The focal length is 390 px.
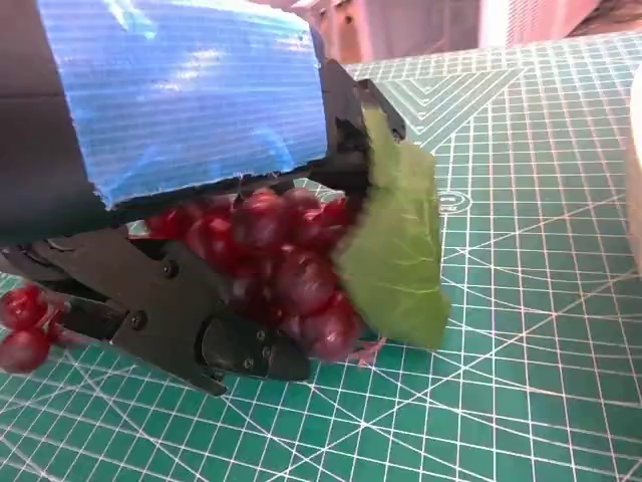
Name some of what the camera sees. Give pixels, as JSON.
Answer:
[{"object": "green leaf", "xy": [395, 250]}]

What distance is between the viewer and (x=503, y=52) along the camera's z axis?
31.0 cm
